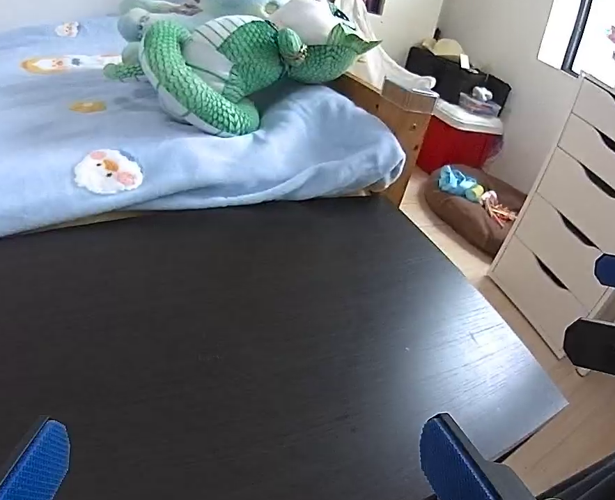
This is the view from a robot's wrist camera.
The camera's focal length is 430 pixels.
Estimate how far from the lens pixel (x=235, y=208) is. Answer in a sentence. The depth is 52.6 cm.
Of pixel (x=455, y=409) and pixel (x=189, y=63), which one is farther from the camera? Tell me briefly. Pixel (x=189, y=63).
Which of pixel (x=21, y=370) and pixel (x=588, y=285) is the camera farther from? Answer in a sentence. Pixel (x=588, y=285), it's more distant.
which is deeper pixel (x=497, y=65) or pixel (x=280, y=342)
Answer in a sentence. Pixel (x=497, y=65), it's more distant.
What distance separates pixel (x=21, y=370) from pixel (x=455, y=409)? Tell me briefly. About 37.3 cm.
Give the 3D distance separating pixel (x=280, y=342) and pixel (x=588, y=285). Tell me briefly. approx 95.9 cm
